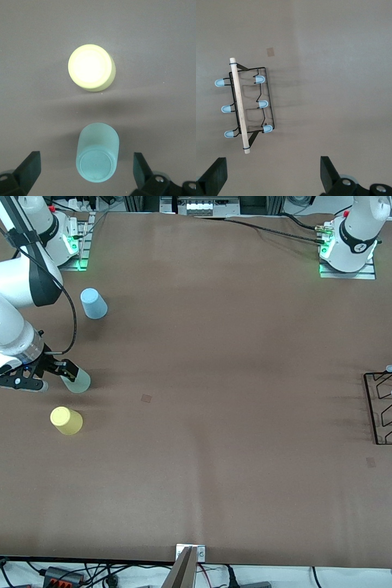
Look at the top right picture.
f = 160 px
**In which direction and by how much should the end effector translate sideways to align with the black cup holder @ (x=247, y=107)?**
I'd say 12.5 cm left.

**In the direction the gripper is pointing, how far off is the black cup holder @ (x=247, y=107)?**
Roughly 41.5 cm ahead of the tips.

